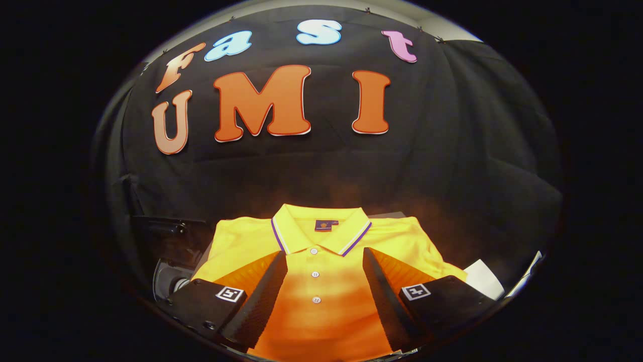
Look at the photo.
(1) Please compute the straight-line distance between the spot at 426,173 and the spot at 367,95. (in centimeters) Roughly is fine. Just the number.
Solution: 54
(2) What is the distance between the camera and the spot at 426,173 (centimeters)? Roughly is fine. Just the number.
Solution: 73
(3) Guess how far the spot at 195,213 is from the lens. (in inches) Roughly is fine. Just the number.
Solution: 24
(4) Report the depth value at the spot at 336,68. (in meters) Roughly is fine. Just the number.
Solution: 0.47
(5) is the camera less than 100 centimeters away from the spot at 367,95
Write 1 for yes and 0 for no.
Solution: 1
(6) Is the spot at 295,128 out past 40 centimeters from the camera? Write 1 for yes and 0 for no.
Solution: 1
